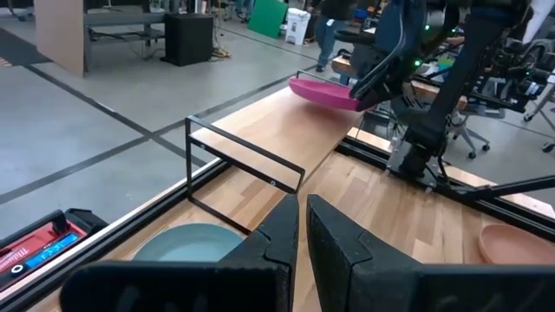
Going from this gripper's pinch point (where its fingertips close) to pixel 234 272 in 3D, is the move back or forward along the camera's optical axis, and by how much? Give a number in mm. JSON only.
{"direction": "back", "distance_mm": 74}

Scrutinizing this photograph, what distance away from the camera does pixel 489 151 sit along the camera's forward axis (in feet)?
10.224

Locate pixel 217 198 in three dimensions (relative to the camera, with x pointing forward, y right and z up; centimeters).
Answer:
(55.0, -12.2, -7.8)

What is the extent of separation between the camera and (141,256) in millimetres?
403

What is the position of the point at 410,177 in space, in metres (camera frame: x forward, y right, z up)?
(0.709, 0.332, -0.048)

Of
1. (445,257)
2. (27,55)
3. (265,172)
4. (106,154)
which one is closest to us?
(265,172)

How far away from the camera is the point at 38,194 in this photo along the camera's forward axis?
156.0 cm

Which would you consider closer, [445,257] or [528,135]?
[445,257]

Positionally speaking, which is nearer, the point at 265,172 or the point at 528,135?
the point at 265,172

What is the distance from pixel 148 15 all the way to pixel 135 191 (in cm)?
263.3

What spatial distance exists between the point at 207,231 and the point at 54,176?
1754mm

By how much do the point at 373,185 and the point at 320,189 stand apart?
0.144 m

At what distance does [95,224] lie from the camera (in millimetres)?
981

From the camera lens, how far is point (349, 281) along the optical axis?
0.061m

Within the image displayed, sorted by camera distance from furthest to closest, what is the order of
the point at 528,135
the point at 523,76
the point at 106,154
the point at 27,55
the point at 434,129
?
the point at 528,135 > the point at 27,55 > the point at 106,154 > the point at 523,76 > the point at 434,129

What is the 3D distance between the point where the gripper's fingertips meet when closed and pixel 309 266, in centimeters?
38.4

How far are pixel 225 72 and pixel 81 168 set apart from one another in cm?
240.0

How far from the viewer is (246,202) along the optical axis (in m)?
0.556

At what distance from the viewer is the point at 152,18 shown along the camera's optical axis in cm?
339.4

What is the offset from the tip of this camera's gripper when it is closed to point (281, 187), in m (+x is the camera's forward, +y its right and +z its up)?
(0.282, -0.007, -0.021)

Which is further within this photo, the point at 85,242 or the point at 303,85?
the point at 303,85

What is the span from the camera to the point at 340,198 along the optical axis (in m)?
0.617

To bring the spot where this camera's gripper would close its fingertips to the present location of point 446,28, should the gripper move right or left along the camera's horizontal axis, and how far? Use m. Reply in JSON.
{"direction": "right", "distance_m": 0.217}

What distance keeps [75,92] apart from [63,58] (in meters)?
0.640

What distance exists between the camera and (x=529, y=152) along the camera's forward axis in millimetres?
3262

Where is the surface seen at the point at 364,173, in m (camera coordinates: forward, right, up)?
(0.718, 0.218, -0.039)

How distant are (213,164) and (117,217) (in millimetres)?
1223
